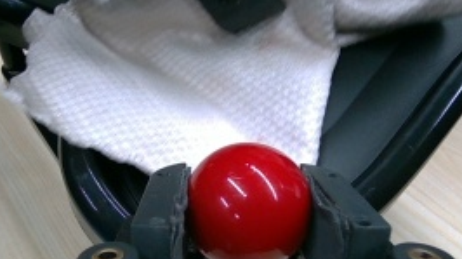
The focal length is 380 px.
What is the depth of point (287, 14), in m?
0.149
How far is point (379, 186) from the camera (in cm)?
9.5
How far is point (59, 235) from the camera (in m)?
0.232
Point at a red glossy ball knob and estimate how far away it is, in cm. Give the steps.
Pixel: (249, 188)
Endpoints: (190, 208), (310, 208)
Size in the image = 310 − 190 = 120 px
Physical size ≈ 2.6 cm
Depth = focal length × physical size ÷ size in the image = 380 × 2.6 ÷ 120 = 8.2 cm
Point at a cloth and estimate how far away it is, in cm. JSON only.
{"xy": [151, 87], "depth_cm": 15.9}
